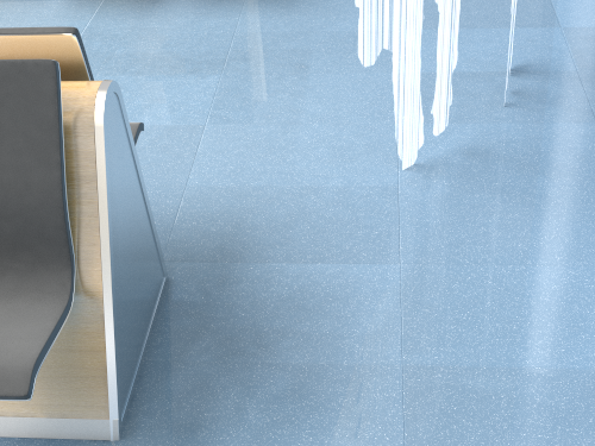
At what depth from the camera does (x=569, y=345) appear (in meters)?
2.86

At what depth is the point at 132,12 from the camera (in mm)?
5266

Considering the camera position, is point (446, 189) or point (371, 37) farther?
point (446, 189)

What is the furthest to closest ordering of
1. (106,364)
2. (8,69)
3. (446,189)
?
(446,189) > (106,364) > (8,69)

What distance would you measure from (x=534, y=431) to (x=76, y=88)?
54.1 inches

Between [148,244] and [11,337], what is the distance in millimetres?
709

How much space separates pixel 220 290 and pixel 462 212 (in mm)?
875

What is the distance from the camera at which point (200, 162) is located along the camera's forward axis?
152 inches

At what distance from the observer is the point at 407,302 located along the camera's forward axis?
305 centimetres

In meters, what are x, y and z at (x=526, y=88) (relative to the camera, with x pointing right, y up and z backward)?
(0.91, 0.53, -4.31)

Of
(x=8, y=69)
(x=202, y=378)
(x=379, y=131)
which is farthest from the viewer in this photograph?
(x=379, y=131)

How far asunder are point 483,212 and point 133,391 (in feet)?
4.47

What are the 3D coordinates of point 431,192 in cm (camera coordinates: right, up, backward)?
(45, 10, -361)

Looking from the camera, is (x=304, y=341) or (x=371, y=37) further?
(x=371, y=37)

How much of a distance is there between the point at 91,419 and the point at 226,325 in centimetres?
55

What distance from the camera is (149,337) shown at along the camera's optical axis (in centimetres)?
293

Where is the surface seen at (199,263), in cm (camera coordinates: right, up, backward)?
(-31, -13, -327)

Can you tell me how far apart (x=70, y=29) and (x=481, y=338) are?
1.35 m

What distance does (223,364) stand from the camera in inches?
111

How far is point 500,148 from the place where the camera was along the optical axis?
12.7 feet

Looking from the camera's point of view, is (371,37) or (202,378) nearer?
(202,378)

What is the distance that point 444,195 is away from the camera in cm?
358

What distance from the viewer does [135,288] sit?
110 inches
